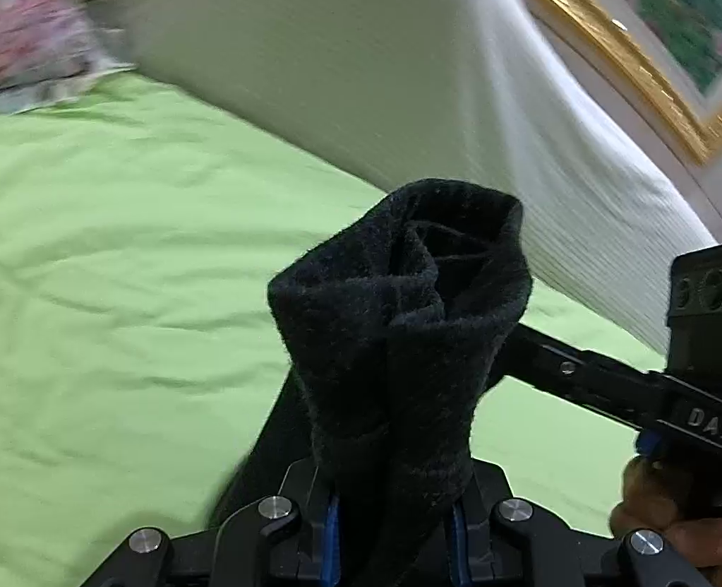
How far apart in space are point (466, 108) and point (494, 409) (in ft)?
1.260

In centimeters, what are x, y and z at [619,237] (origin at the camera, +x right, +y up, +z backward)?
(43.7, 10.0, -65.3)

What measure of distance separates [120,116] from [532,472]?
1.842ft

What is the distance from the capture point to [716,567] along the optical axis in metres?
0.115

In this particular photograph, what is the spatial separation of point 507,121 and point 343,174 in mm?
233

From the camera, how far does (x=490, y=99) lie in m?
0.523

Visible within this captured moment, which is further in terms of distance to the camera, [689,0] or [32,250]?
[689,0]

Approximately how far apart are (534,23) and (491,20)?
0.283 metres

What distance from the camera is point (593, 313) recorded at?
673mm

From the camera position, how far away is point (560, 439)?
396mm

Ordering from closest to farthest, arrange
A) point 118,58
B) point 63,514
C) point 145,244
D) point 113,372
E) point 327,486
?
point 327,486
point 63,514
point 113,372
point 145,244
point 118,58

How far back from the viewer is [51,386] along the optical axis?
21.4cm

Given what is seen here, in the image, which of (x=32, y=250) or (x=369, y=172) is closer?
(x=32, y=250)

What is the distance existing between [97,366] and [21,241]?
125mm

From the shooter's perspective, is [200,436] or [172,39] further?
[172,39]

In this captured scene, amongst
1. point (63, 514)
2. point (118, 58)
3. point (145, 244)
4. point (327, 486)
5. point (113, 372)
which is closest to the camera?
point (327, 486)

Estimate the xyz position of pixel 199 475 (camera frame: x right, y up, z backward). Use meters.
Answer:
(-0.099, -0.108, -0.237)

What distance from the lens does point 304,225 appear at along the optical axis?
449 mm

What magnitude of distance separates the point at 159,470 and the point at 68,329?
4.40 inches

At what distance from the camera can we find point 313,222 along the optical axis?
0.461m

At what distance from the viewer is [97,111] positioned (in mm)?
403

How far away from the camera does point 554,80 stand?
51.5 cm

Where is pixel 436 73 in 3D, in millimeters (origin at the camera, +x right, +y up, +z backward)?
(92, 283, -510)
